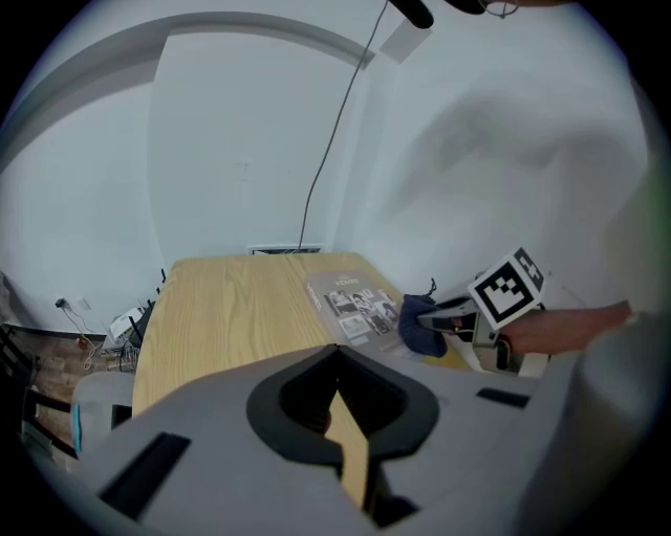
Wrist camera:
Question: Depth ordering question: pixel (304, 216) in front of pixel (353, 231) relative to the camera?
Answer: Yes

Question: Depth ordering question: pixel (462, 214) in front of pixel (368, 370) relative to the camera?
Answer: No

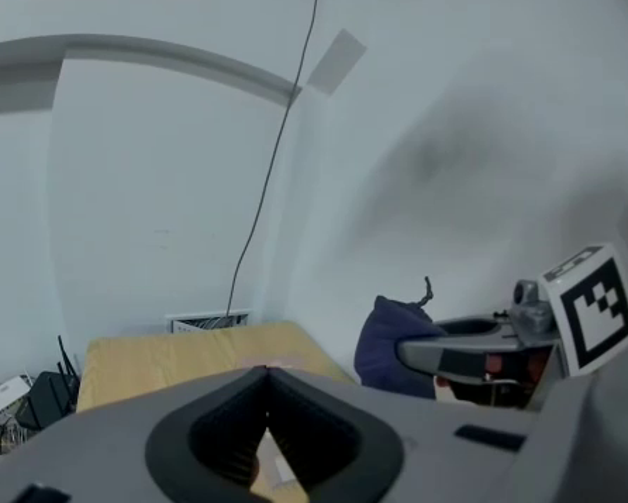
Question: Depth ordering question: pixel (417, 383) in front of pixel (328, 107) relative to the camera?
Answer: Yes

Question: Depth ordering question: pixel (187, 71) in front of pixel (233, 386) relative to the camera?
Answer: No

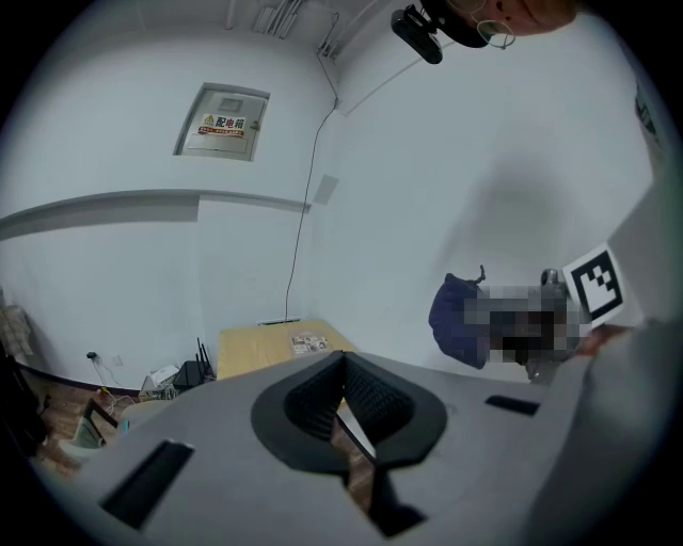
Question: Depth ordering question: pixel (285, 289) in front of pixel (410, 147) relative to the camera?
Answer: No

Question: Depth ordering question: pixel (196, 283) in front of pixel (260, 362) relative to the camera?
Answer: No

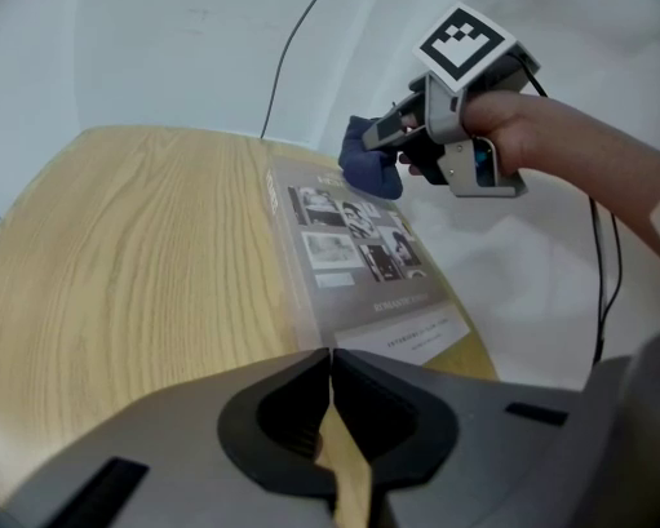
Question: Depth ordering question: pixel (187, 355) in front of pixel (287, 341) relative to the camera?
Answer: Yes

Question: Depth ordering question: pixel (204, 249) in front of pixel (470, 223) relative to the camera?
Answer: Yes

